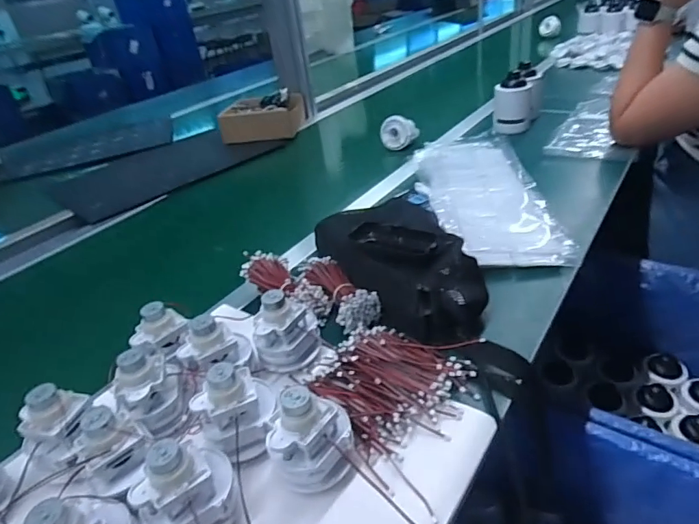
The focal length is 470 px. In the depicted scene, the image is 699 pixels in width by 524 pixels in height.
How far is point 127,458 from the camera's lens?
38.1 centimetres

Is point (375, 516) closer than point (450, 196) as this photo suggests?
Yes

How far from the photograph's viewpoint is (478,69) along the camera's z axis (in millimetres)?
2518

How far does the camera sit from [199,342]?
1.540 feet

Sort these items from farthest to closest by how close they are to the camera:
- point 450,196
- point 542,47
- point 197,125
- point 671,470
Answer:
point 542,47 → point 197,125 → point 450,196 → point 671,470

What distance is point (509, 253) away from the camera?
62.4cm

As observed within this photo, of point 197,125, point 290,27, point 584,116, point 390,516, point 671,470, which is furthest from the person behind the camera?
point 197,125

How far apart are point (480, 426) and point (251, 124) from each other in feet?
3.306

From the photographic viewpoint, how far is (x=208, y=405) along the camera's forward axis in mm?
404

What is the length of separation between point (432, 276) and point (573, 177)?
1.633 ft

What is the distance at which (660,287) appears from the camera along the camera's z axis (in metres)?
0.863

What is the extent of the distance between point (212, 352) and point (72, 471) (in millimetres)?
147

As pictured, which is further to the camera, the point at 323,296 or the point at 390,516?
the point at 323,296

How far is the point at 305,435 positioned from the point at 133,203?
0.878m

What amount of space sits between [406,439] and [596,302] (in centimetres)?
72.6

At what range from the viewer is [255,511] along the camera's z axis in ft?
1.232

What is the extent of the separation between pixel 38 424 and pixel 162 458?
0.154 meters

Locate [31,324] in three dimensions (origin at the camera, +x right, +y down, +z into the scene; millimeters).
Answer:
(-529, 103, 775)

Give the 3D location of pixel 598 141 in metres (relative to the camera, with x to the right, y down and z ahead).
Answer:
(0.502, -0.242, 0.937)

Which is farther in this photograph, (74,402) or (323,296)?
(323,296)

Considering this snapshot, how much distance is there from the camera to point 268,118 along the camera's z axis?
1.218 meters

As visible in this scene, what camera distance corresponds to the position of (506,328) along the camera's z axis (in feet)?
2.018

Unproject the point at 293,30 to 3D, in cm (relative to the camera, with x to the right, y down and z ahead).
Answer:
(-15.8, -65.2, 131.3)
